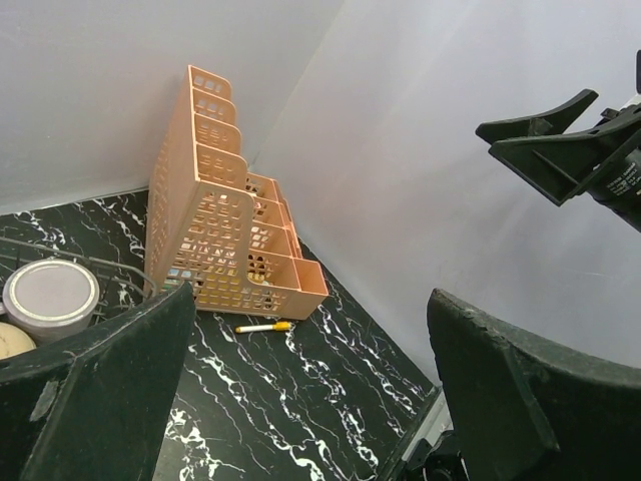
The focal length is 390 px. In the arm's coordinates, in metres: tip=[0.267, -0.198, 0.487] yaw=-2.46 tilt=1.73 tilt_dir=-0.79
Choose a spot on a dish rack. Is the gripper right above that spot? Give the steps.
Dish rack: at (221, 230)
Where the gripper would land: below the image
Error right in the image ≈ 0.006 m
Error up in the image ≈ 0.342 m
Image right, in the arm's axes = (cos(yaw), sin(yaw)) = (cos(-2.46), sin(-2.46)) = (-0.777, -0.630)
Image up, in the arm's axes = (-sin(yaw), cos(yaw)) = (0.630, -0.777)
Move = error right × image right + error up × image up = 0.006 × (-0.777, -0.630) + 0.342 × (0.630, -0.777) = (0.211, -0.270) m
Goal = tip + move = (0.267, -0.198) + (0.211, -0.270) = (0.478, -0.468) m
Distance to move = √(0.211² + (-0.270)²) = 0.343 m
Lined up (within 0.02 m)? 0.343 ≥ 0.02, so no
